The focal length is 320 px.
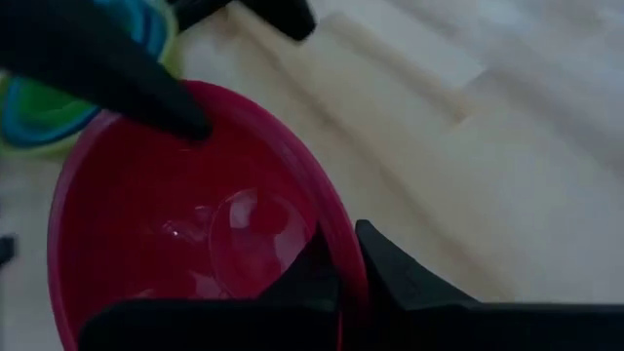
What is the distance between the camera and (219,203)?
141 mm

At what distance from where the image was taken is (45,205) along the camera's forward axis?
0.331 m

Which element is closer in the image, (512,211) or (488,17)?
(512,211)

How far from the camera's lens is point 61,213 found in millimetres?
128

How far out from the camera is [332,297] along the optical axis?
5.8 cm

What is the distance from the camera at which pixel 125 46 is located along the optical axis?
74mm

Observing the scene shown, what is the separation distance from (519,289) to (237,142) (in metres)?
0.190

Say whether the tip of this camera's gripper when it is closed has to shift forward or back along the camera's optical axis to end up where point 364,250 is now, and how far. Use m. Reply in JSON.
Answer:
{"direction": "back", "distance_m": 0.027}

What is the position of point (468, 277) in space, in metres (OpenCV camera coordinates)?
(0.100, 0.065, 0.203)

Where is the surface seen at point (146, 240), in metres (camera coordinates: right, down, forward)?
(-0.076, 0.029, 0.143)

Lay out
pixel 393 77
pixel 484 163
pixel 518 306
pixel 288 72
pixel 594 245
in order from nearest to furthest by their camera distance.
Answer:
1. pixel 518 306
2. pixel 594 245
3. pixel 484 163
4. pixel 393 77
5. pixel 288 72

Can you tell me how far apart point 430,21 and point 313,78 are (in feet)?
0.436

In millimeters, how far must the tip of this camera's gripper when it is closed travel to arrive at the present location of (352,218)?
134

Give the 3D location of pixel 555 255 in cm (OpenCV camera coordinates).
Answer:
(15.2, 5.0, 19.7)

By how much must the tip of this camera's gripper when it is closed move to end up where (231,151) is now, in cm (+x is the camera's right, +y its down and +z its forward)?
(-4.4, -2.9, 1.8)

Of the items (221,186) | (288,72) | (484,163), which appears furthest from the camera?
(288,72)

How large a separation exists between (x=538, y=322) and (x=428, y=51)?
0.312m

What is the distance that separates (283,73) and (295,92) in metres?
0.034

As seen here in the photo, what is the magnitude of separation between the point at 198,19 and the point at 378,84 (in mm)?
280

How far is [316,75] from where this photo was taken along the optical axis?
1.060 feet

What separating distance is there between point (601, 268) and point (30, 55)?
10.87 inches

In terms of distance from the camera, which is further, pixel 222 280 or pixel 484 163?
pixel 484 163

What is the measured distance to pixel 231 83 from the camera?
34.9 cm

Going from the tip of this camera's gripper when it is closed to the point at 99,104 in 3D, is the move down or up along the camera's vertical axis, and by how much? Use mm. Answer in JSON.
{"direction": "up", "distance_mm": 37}

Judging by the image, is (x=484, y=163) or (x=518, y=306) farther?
(x=484, y=163)

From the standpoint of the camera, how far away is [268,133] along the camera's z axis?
9.3 centimetres

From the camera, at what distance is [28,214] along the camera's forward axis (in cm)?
33.1
